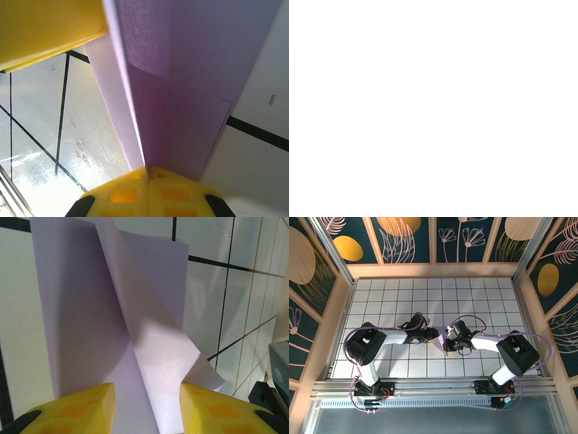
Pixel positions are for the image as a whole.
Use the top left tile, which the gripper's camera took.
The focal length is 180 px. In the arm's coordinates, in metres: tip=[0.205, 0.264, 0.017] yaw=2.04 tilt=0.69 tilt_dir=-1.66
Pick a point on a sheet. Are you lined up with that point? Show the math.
Sheet: at (180, 68)
Spot straight below the gripper: (156, 170)
Error right in the image: about 0.017 m
Error up in the image: about 0.054 m
Image right, in the arm's axes = (cos(yaw), sin(yaw)) = (cos(2.04), sin(2.04)) = (-0.452, 0.892)
Image up, in the arm's axes = (-sin(yaw), cos(yaw)) = (-0.892, -0.452)
Move = error right * image right + error up * image up = 0.017 * (-0.452, 0.892) + 0.054 * (-0.892, -0.452) = (-0.056, -0.009) m
New position = tip + move = (0.205, 0.264) + (-0.056, -0.009) = (0.149, 0.255) m
Length of the move = sqrt((-0.056)^2 + (-0.009)^2) = 0.057 m
Lined up (within 0.02 m)? 0.057 >= 0.02, so no
